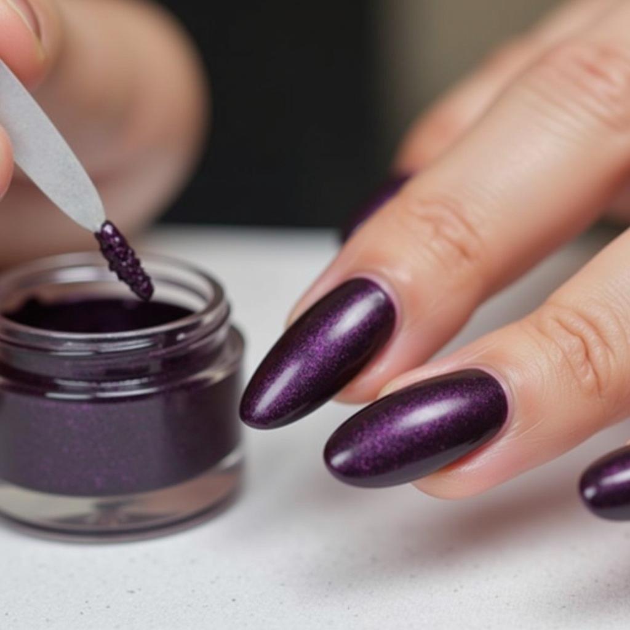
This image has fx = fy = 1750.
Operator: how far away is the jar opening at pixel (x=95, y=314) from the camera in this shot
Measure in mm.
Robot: 217 mm.
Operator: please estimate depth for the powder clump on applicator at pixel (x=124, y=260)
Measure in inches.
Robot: 7.8 in.
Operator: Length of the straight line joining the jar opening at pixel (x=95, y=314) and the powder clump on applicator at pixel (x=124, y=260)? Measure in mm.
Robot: 22 mm.
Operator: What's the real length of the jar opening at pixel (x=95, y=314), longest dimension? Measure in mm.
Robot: 23 mm.
